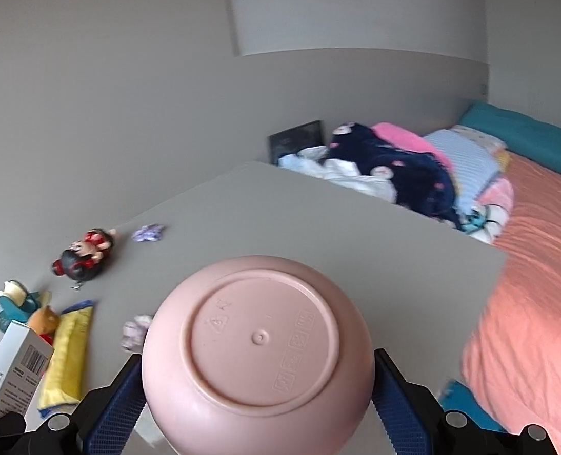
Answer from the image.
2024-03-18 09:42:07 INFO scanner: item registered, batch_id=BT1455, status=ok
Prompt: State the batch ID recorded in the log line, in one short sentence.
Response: The batch ID is BT1455.

Prompt: The pink plastic bowl seen at column 258, row 364 is how far from the camera?
Response: ~7.8 centimeters

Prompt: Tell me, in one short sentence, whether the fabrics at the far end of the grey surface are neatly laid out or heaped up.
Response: They are heaped up in a loose pile.

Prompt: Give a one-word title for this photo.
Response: Bedroom

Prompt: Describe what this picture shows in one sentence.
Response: A gripper camera looks past the pink base of a round plastic container at a grey surface with a few small objects on it, with a pile of fabrics and a bed with peach-coloured bedding behind.

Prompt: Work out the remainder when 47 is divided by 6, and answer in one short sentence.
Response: The remainder is 5.

